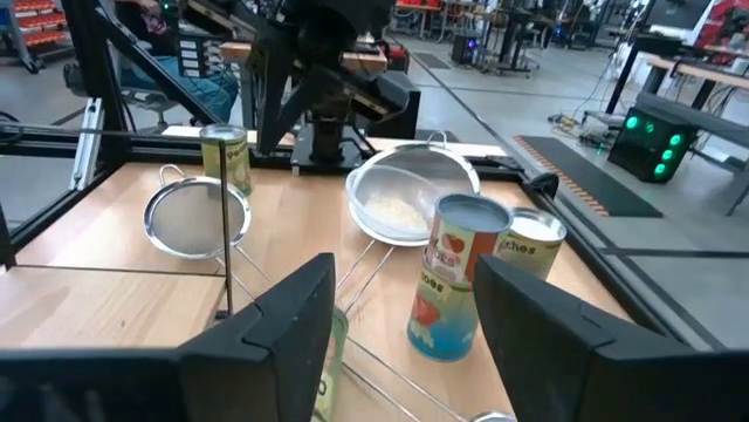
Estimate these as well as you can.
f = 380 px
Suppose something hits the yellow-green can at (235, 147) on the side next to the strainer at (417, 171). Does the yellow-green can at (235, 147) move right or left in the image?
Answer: left
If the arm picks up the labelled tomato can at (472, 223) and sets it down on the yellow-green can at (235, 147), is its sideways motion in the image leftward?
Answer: yes
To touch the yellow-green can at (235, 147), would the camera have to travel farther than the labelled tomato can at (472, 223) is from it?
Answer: yes
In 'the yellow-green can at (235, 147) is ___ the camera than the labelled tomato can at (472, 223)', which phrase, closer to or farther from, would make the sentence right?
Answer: farther from
